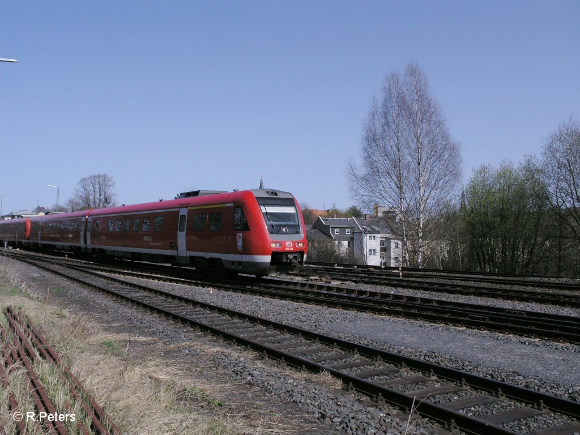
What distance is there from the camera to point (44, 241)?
38.8 m

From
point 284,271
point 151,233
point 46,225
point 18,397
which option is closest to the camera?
point 18,397

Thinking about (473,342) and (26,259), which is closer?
(473,342)

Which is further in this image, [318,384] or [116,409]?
[318,384]

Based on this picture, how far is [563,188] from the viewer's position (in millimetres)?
31344

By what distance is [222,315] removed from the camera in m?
11.0

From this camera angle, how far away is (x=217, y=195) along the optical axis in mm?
17797

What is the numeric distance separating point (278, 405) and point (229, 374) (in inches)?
53.5

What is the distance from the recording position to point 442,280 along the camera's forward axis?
63.0ft

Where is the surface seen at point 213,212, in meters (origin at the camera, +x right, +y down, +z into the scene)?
(-2.73, -0.17, 17.55)

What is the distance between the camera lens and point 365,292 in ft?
44.9

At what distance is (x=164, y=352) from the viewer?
7793mm

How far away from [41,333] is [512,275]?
17.8 metres

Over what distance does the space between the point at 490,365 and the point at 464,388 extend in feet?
4.79

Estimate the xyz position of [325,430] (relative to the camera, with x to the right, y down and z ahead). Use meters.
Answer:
(0.34, 2.01, 4.66)

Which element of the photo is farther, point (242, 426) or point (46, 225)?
point (46, 225)

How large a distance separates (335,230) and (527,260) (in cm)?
4729

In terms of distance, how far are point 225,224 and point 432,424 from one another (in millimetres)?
12646

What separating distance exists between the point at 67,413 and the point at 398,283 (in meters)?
13.7

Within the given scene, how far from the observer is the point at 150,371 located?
6.25 m

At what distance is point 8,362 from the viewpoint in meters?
5.25

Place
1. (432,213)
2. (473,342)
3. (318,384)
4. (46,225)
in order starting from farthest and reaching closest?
(46,225) > (432,213) > (473,342) > (318,384)

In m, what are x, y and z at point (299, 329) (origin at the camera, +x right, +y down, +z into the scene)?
(0.16, 1.98, 8.67)
